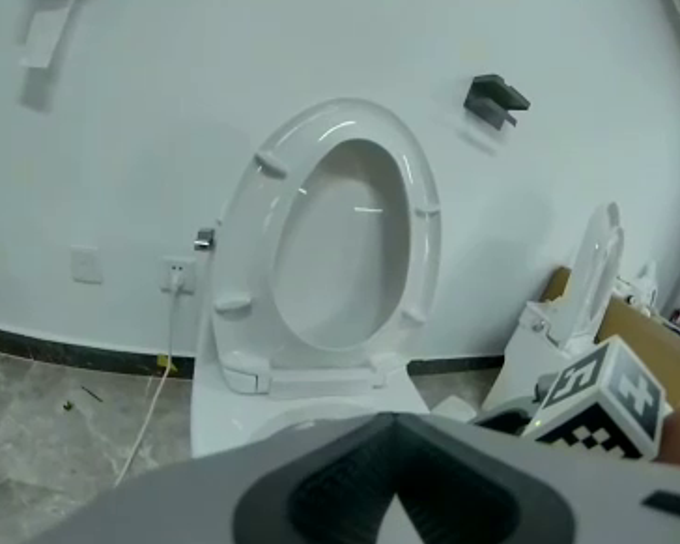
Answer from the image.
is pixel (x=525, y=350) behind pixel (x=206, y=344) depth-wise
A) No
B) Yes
B
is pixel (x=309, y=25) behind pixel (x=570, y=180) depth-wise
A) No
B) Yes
A
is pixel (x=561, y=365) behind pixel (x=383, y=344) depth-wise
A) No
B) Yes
B
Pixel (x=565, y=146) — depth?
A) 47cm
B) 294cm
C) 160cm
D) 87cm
D
